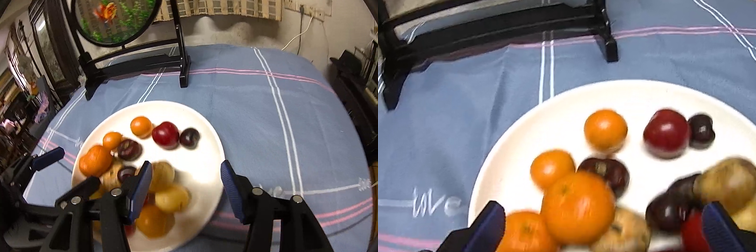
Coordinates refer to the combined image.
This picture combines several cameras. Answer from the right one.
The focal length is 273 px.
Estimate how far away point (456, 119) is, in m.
0.277
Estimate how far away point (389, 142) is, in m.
0.258
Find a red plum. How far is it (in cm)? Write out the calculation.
Position in the image: (666, 132)
Endpoints: (653, 156), (681, 114)
Span in pixels = sqrt((681 - 653)^2 + (156 - 114)^2) = 50 px
Real span ≈ 4.3 cm
Distance from the camera = focal length * real span / span in pixels = 273 * 4.3 / 50 = 23.5 cm
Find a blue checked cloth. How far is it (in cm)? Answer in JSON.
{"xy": [691, 56], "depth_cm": 35.7}
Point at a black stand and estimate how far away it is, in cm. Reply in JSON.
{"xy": [496, 25], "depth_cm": 35.9}
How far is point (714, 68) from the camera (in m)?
0.337
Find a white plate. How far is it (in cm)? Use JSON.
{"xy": [731, 137], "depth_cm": 23.5}
